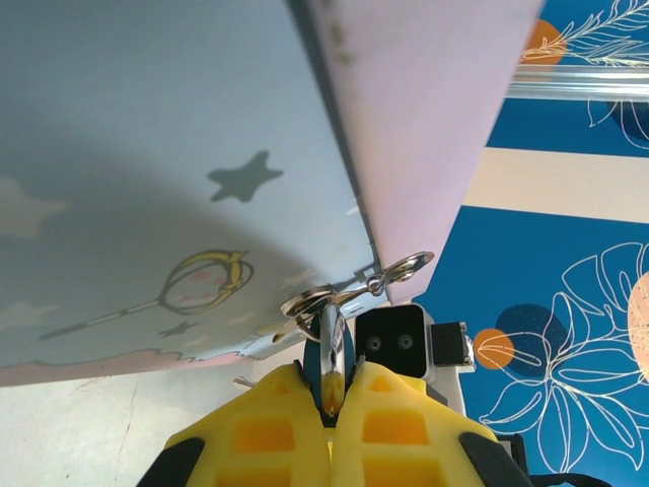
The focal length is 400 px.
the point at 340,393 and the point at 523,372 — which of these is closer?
the point at 340,393

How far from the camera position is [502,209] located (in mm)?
674

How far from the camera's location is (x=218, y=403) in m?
0.288

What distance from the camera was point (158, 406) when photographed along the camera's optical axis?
0.216 meters

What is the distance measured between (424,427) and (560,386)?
25.73 inches

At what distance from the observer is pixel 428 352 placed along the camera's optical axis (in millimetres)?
212

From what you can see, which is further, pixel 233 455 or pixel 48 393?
pixel 48 393

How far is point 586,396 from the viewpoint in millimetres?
585

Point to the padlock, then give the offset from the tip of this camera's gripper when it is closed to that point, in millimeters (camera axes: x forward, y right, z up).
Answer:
(332, 350), offset (-12, 0, 13)

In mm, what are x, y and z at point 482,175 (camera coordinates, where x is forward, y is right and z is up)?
(696, 275, 119)

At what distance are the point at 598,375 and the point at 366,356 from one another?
550 mm

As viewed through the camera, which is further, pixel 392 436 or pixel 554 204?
pixel 554 204

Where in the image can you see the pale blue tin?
(152,183)

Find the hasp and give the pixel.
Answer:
(398, 271)

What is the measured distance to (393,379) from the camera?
0.084 metres

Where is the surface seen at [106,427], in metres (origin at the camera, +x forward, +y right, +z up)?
(0.179, -0.099, -0.084)

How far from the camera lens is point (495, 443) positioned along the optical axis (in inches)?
2.37

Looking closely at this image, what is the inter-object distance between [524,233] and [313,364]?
66.5 centimetres

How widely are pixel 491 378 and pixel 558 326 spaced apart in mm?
132

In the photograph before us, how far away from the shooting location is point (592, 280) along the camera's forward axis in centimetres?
62.0
